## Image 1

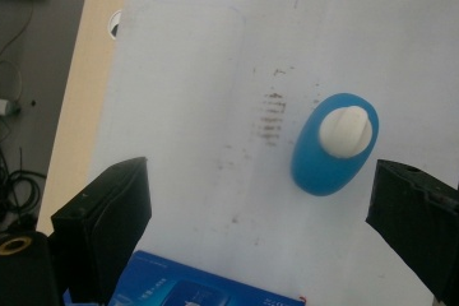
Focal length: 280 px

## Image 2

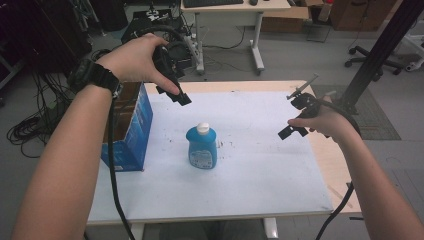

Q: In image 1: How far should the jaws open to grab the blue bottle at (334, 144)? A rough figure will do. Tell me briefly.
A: Somewhere near 2 inches.
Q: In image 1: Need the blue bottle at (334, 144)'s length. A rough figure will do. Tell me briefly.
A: Approximately 3 inches.
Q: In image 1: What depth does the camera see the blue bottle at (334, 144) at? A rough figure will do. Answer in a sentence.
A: That's 7 inches.
